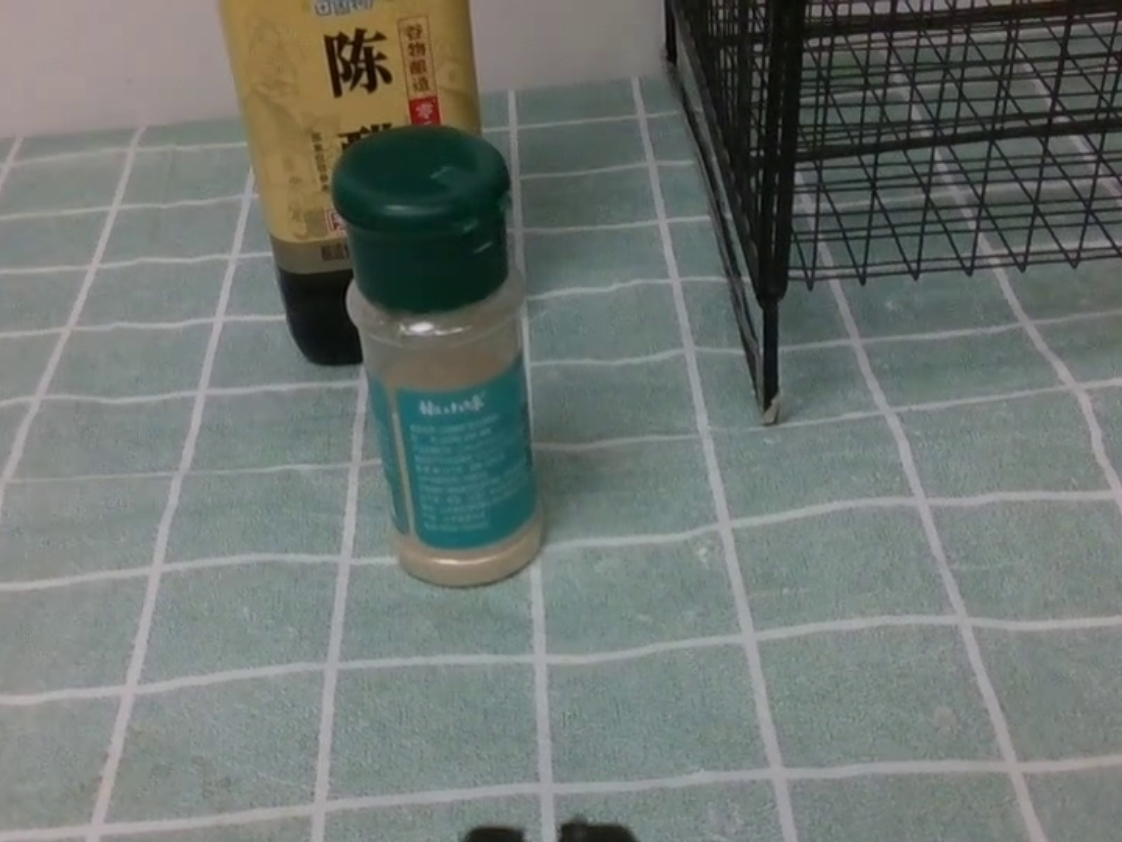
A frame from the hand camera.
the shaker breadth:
35 millimeters
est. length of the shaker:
108 millimeters
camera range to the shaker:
298 millimeters
